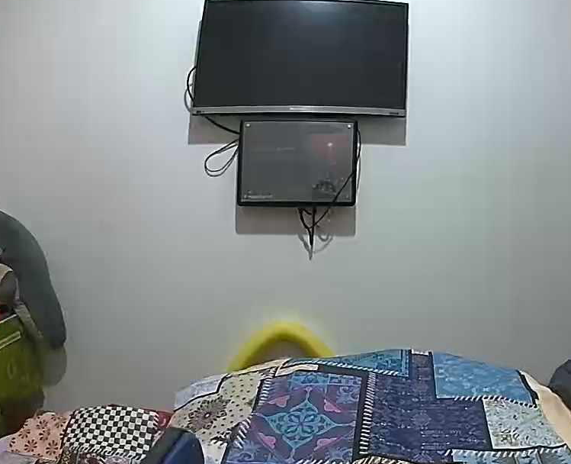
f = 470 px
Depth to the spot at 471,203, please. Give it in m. 1.59
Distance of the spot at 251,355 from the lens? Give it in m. 1.60
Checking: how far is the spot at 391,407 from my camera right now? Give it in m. 0.74
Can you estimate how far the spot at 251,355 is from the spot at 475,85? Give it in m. 1.26
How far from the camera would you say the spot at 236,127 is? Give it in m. 1.61
